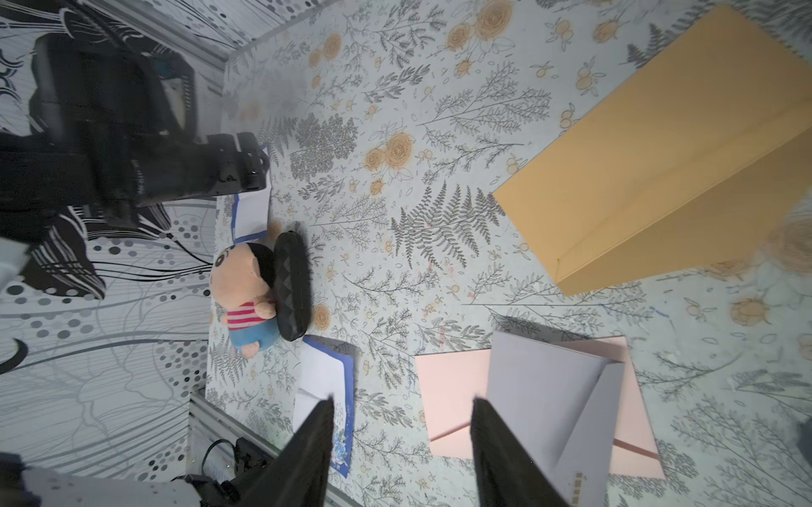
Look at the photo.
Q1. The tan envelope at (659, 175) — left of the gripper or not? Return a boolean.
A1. false

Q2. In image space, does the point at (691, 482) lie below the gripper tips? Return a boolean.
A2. true

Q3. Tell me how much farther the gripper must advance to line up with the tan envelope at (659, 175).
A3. 18.5 centimeters

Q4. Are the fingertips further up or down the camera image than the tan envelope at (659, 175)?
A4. down

